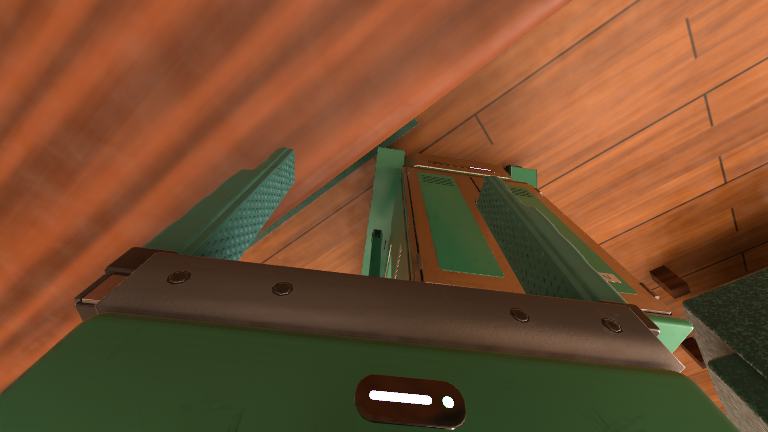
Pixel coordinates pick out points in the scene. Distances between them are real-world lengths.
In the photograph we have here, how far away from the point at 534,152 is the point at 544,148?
0.035 metres

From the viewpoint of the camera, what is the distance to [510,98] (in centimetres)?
100.1

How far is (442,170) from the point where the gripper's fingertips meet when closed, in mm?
727

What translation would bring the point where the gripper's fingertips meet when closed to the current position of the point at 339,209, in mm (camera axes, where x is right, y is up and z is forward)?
(-183, 1, 1007)

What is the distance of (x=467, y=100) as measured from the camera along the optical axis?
1.007m

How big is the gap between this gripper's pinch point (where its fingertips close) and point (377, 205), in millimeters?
833

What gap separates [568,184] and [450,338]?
128.6 centimetres

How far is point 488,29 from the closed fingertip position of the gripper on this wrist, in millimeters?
144

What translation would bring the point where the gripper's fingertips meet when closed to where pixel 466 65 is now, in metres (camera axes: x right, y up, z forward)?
(0.064, 0.098, 0.040)

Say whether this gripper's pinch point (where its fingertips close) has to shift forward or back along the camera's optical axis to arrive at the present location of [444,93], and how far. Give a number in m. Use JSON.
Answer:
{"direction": "forward", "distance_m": 0.057}

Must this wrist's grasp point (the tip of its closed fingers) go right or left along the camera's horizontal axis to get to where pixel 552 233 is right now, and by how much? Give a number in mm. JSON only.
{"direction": "right", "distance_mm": 75}

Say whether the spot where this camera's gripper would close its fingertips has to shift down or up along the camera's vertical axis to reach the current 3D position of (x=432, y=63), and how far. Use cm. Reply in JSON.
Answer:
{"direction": "up", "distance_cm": 9.8}

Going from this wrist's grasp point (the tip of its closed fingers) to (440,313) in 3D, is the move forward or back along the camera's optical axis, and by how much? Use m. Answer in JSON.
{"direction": "back", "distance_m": 0.135}

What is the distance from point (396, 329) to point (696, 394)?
0.202ft

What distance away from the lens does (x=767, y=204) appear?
3.821ft

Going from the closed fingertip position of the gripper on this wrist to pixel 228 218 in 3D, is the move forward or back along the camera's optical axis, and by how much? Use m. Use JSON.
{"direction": "back", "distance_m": 0.091}

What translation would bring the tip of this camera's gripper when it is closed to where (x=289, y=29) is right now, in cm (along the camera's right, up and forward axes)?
(-7.8, 12.0, 2.9)

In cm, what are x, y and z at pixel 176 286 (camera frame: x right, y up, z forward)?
(-4.7, -1.6, 6.8)

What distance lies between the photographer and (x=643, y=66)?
3.110 feet

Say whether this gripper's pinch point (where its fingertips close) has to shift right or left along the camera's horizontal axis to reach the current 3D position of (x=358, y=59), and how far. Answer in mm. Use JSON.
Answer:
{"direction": "left", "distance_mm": 24}
